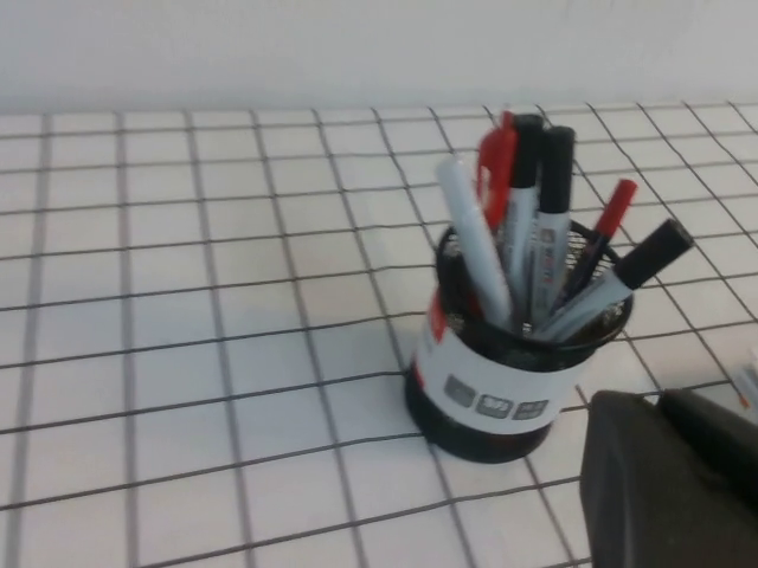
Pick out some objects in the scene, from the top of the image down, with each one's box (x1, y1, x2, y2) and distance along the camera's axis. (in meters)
1. red pen: [476, 111, 518, 230]; 0.326 m
2. whiteboard marker: [501, 115, 544, 331]; 0.335 m
3. whiteboard marker: [529, 127, 576, 327]; 0.340 m
4. red pen: [552, 179, 637, 312]; 0.336 m
5. whiteboard marker: [532, 219, 694, 342]; 0.272 m
6. black mesh pen holder: [405, 221, 632, 463]; 0.329 m

